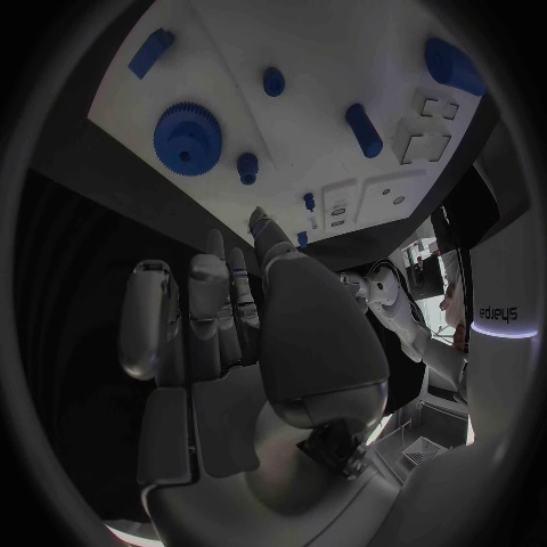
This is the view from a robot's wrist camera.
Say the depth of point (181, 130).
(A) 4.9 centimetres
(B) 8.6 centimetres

(B) 8.6 centimetres

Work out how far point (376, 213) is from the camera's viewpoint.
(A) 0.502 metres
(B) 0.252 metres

(B) 0.252 metres

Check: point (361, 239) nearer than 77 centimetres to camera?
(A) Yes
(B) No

(A) Yes

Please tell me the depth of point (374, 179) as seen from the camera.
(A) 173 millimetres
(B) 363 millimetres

(A) 173 millimetres

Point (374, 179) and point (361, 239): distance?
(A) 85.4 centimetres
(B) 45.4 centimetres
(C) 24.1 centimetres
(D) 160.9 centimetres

(C) 24.1 centimetres

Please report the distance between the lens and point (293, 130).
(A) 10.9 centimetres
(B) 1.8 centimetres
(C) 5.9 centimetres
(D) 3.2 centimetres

(A) 10.9 centimetres

